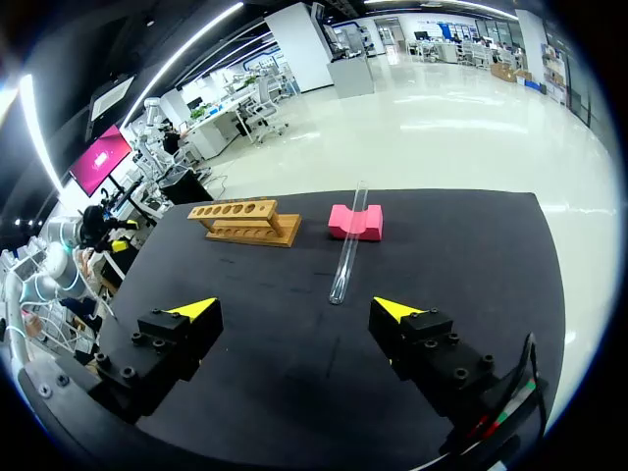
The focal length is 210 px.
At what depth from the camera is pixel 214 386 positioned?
0.781ft

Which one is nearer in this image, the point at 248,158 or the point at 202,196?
the point at 202,196

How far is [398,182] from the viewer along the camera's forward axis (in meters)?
1.490

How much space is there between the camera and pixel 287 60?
3.592 meters

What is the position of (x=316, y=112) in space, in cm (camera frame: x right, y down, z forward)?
(24.9, -195.2, 308.4)

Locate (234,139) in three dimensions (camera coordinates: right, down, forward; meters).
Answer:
(-1.342, -1.772, 3.711)

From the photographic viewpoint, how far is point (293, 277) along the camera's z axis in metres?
0.324

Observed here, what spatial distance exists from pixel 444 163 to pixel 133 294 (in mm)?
2144

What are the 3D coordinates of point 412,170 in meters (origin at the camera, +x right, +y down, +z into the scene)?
(0.929, -0.491, 1.513)

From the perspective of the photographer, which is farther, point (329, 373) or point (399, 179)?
point (399, 179)

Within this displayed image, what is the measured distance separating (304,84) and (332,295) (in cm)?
510.2

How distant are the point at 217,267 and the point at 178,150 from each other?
148.09 inches

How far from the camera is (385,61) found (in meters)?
3.807

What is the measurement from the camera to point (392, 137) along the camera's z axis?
74.55 inches

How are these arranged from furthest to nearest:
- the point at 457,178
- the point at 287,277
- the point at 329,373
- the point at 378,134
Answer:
the point at 378,134 > the point at 457,178 > the point at 287,277 > the point at 329,373

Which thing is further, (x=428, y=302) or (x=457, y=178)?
(x=457, y=178)

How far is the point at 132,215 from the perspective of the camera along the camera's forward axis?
1737 mm

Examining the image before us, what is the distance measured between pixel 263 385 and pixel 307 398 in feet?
0.219

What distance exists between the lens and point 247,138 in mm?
3384

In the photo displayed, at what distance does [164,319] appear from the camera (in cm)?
6.5

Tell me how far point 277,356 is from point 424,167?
70.02 inches

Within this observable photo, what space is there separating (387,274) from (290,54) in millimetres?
5123

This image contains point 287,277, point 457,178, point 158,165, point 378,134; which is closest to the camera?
point 287,277
